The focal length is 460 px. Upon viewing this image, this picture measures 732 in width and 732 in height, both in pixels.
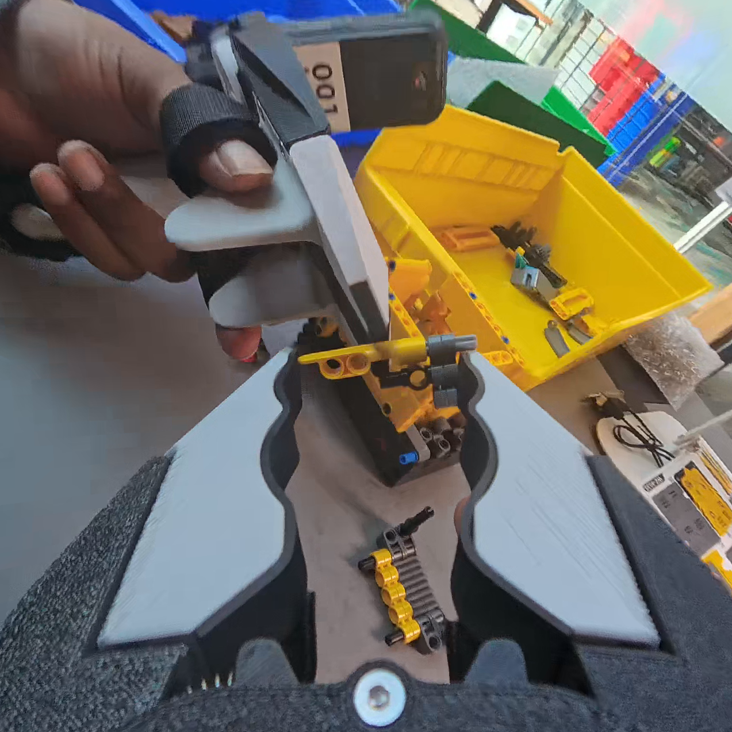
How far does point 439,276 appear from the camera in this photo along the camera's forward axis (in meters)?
0.320

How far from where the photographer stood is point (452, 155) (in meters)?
0.401

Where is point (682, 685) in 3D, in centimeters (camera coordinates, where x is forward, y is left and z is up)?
(5.2, -3.9, -3.9)

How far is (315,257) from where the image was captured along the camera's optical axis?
181 millimetres

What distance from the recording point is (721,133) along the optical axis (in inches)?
153.68

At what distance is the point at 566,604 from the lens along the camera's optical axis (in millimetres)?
62

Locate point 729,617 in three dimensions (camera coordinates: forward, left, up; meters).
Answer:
(0.059, -0.050, -0.035)

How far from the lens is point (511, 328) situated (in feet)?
1.351

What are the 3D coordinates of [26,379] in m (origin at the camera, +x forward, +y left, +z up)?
(0.193, 0.136, -0.007)

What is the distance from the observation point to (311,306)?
0.576ft

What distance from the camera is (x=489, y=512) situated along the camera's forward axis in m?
0.077

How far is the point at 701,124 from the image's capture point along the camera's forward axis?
4007mm
